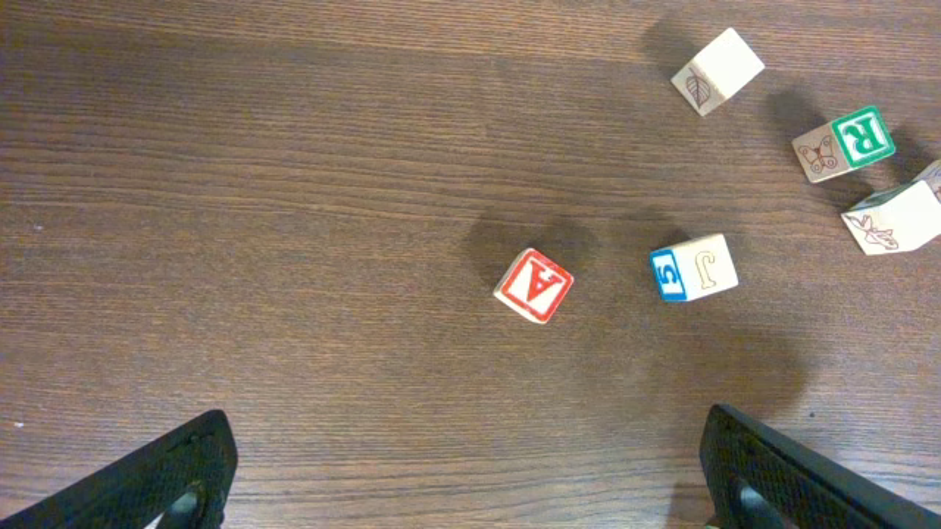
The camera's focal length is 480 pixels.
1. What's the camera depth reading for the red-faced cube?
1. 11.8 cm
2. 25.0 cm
2
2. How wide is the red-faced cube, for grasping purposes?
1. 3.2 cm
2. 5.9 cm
1
